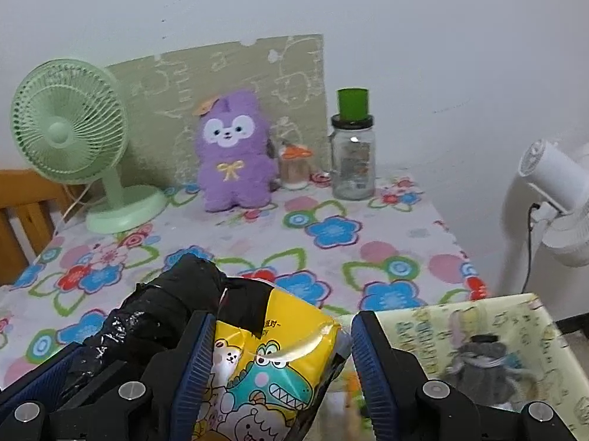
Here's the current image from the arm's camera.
If the camera may only move in a straight line, which of the purple plush or the cartoon packet seen at [267, 384] is the longer trip to bump?
The purple plush

Of the cartoon packet seen at [267, 384] and the purple plush, is the cartoon packet seen at [267, 384] the one that isn't nearer the camera?
No

To hold on to the pale yellow fabric basket seen at [520, 320] for as long as possible while panning, which way should the camera go, left or right?
Right

Would a gripper nudging the pale yellow fabric basket seen at [520, 320] straight to the image's vertical midline push it left or right?
Left

